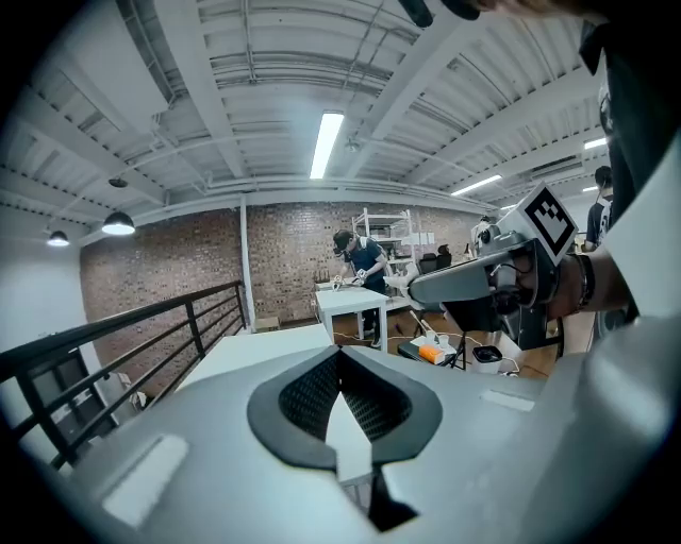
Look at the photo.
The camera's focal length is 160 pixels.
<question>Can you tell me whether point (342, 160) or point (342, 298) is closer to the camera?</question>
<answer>Point (342, 298).</answer>
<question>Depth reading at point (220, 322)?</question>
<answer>2.54 m.</answer>
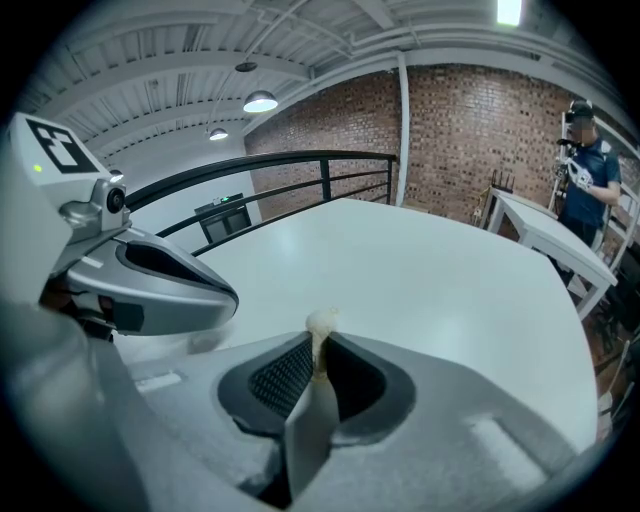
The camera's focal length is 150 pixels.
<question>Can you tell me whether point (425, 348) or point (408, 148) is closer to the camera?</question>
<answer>Point (425, 348).</answer>
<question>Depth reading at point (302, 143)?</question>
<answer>2.91 m.</answer>
